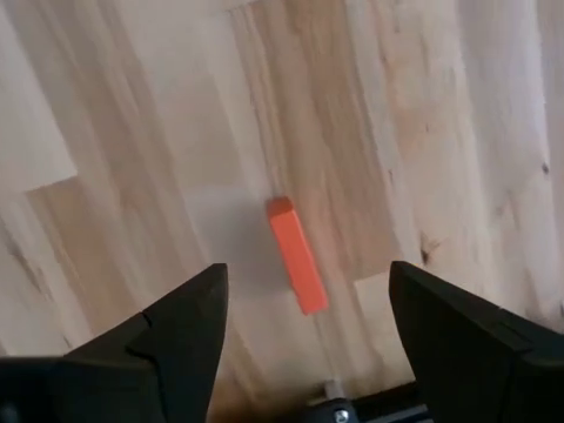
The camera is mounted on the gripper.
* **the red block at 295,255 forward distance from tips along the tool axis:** 0.087m.
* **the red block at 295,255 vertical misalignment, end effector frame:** 0.037m down.
